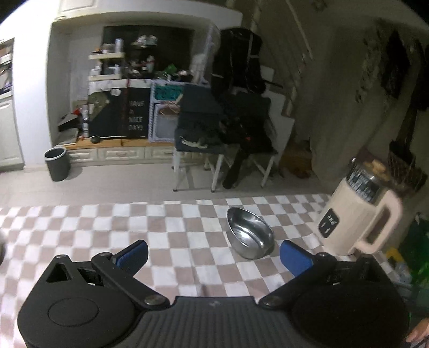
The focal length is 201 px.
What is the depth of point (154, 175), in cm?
184.6
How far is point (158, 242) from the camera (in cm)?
36.4
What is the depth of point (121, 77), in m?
1.42
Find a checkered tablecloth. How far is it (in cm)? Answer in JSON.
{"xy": [166, 229], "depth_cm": 39.2}
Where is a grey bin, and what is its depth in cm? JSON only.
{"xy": [57, 163], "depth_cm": 138.5}
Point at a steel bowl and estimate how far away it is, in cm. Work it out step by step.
Position in the image: (248, 234)
Opposite edges: (226, 236), (271, 229)
Size in the image = √((271 − 226)² + (236 − 229)²) = 46 px
True size ≈ 9.2 cm
Depth = focal length × true size / size in the image = 201 × 9.2 / 46 = 40.2 cm
